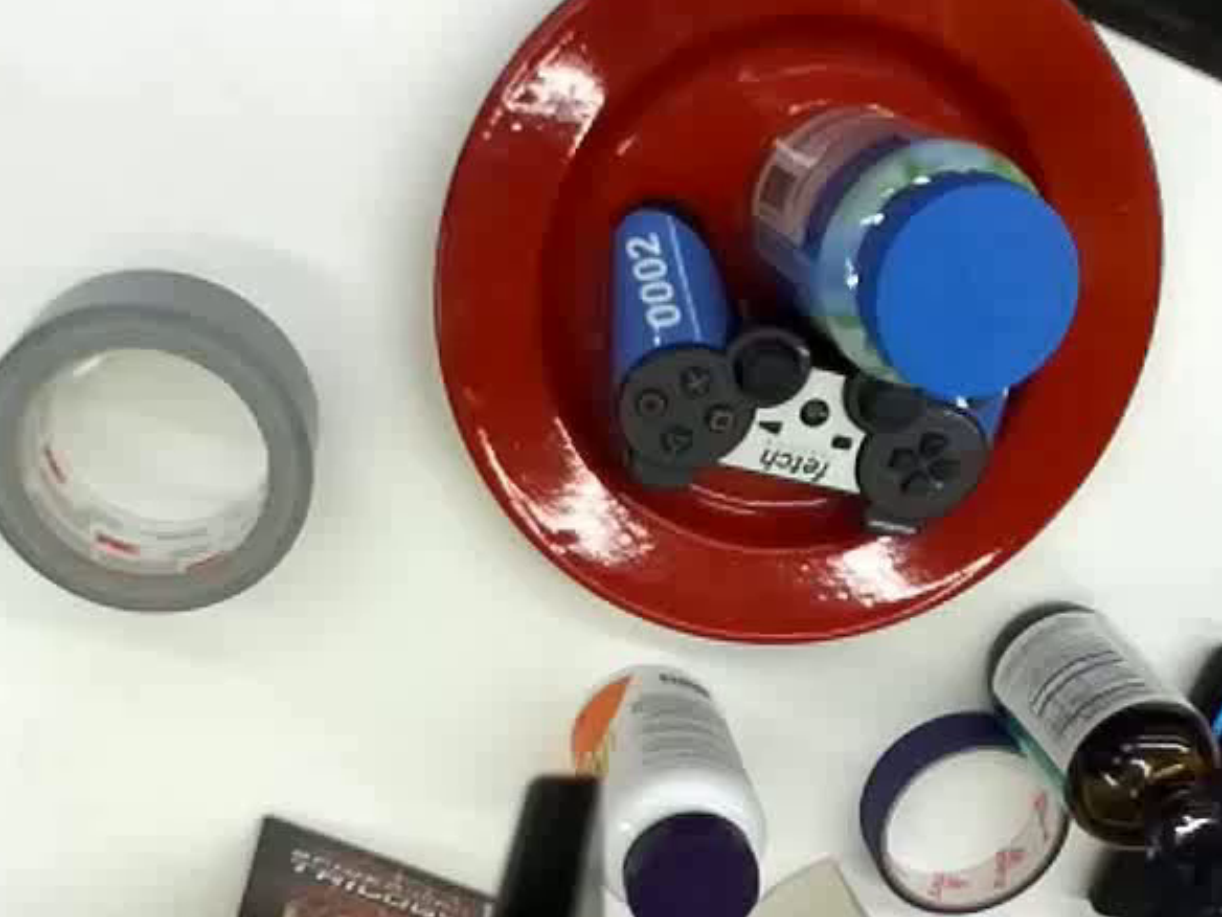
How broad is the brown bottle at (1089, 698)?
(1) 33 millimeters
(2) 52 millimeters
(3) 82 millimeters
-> (2)
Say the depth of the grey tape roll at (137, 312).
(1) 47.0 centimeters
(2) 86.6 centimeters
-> (1)
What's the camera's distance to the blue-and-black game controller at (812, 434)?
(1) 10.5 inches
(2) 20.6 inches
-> (2)
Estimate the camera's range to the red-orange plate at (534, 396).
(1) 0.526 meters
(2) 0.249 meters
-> (1)
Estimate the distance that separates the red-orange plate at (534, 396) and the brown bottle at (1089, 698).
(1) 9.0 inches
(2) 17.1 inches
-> (1)
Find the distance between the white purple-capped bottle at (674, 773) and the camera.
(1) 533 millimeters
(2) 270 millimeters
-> (1)
